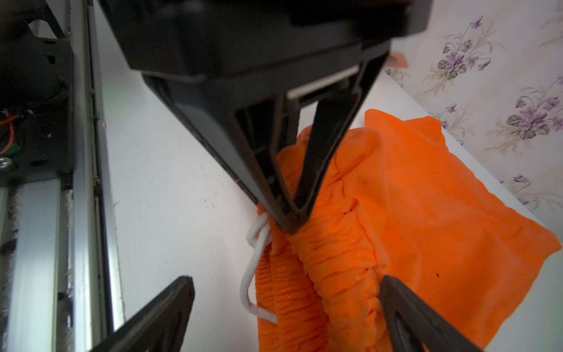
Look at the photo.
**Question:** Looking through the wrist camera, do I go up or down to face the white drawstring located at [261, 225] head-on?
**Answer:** Up.

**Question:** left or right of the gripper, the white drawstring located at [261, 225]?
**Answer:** Left.

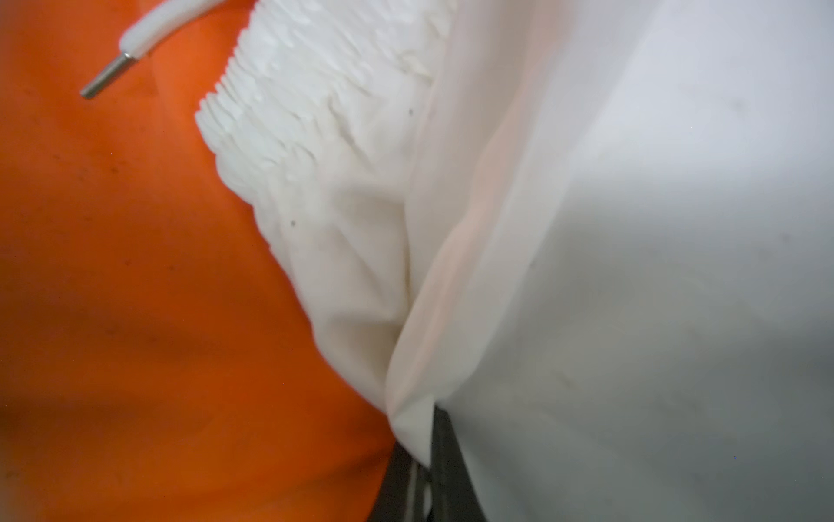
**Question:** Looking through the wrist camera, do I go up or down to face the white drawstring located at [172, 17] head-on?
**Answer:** Up.

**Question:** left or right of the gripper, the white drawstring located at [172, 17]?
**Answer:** Left.

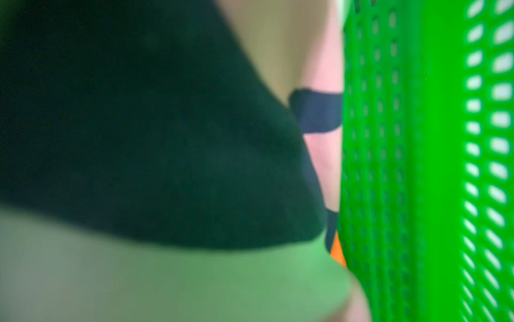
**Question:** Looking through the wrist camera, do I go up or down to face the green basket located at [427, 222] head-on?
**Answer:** Up.

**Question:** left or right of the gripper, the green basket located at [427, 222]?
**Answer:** Right.

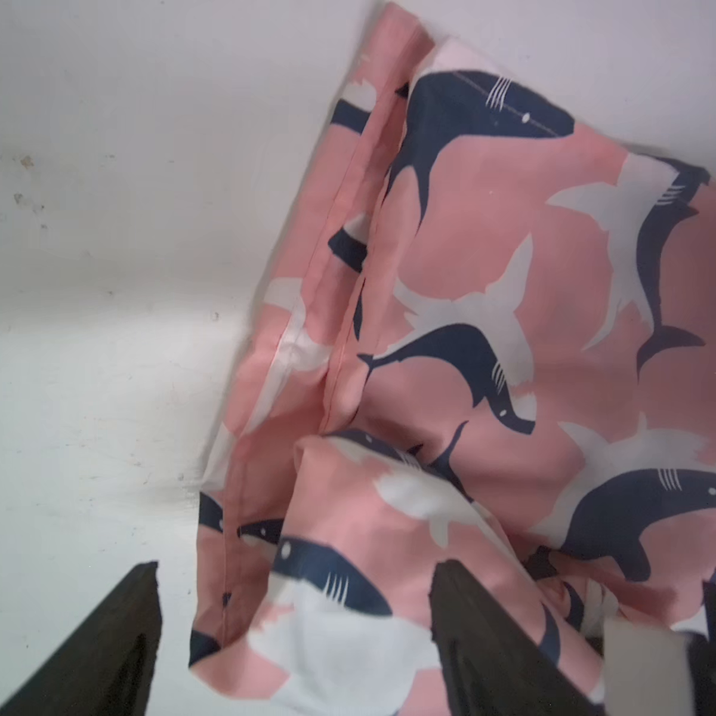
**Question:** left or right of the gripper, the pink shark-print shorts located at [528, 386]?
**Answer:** Right.

